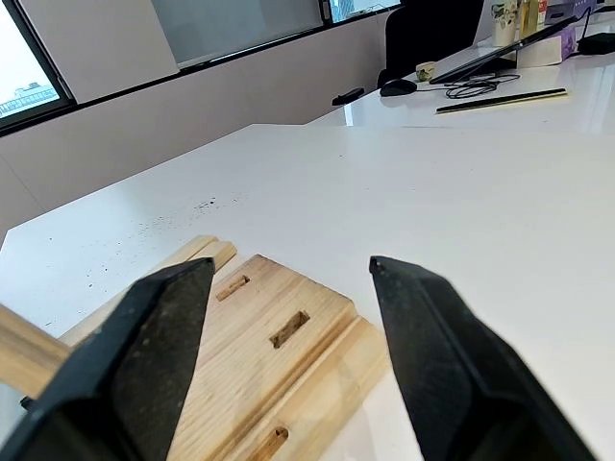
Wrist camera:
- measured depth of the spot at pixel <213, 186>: 22.8 inches
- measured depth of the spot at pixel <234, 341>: 8.1 inches
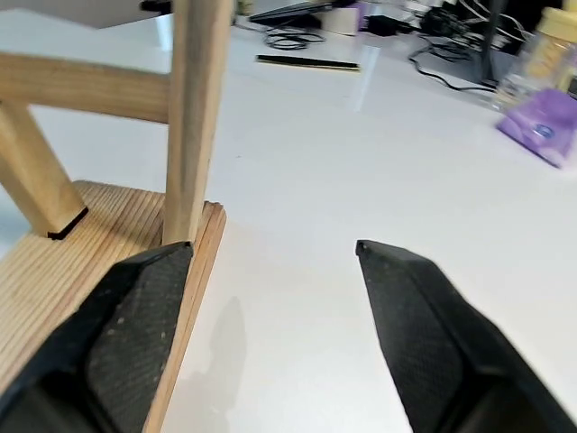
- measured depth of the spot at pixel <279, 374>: 6.5 inches
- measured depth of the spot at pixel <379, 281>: 3.4 inches
